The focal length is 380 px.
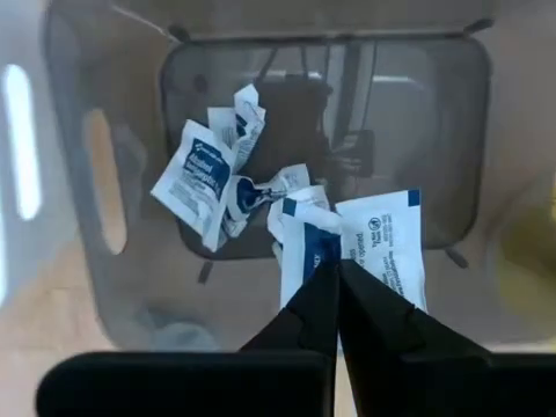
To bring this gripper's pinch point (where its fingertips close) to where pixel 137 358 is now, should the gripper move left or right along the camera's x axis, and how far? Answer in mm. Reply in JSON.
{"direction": "left", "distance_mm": 29}

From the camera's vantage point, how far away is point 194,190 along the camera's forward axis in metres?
0.19

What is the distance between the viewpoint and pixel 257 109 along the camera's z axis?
191mm

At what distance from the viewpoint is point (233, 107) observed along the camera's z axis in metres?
0.20

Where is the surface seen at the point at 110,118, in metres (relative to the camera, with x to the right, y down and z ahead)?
(-0.087, -0.047, 0.200)

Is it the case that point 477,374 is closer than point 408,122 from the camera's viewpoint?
Yes

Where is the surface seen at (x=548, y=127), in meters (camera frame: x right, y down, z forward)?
(0.152, -0.045, 0.201)

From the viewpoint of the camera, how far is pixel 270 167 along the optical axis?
8.15 inches

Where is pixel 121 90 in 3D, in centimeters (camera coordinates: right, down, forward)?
(-8.0, -6.0, 19.6)

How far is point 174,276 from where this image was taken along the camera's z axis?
225mm

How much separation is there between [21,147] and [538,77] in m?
0.24

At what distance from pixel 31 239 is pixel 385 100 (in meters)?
0.18

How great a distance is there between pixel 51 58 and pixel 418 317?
21.0 centimetres

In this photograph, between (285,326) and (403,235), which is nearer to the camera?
(285,326)

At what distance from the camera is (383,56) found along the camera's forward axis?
0.626 ft

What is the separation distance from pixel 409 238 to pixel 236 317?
152 mm

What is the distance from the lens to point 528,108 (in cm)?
19.8

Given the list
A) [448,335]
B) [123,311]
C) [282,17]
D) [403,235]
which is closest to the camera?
[448,335]

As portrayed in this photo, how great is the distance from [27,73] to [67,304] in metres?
0.14

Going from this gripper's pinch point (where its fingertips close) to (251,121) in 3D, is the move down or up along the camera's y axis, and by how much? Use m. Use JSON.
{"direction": "up", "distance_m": 0.063}

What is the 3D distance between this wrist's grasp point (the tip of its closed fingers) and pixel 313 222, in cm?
1.6

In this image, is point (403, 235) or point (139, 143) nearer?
point (403, 235)

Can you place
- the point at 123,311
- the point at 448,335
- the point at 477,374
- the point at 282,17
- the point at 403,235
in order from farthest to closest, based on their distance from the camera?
the point at 123,311, the point at 282,17, the point at 403,235, the point at 448,335, the point at 477,374

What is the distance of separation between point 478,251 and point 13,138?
0.24 m

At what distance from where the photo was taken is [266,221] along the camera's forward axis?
21.1cm

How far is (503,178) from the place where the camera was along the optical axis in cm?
20.9

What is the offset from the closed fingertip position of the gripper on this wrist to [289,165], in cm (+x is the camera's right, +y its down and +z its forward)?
(-1.0, -4.3, 9.8)
